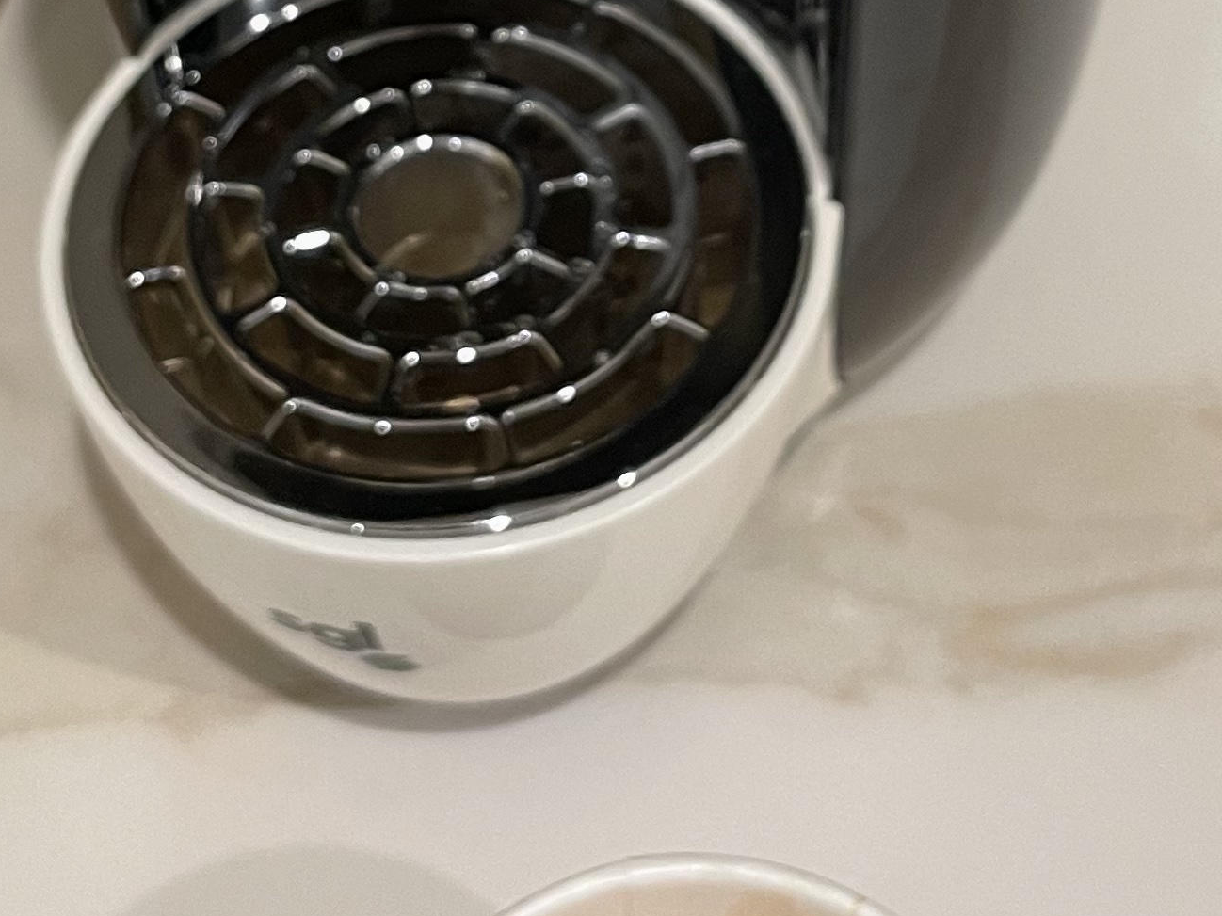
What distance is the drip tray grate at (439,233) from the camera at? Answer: ~0.497 m
